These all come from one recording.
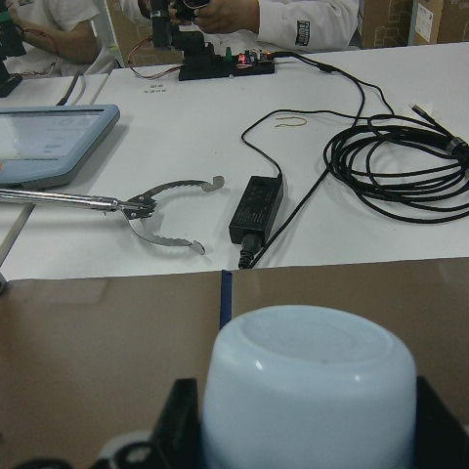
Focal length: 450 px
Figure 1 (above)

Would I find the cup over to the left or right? Right.
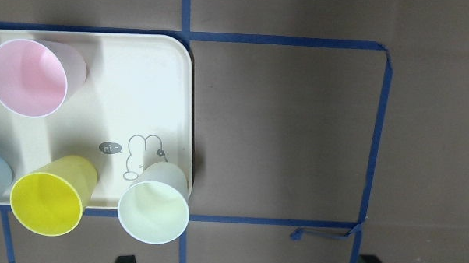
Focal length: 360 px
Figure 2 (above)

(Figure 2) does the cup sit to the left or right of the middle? Left.
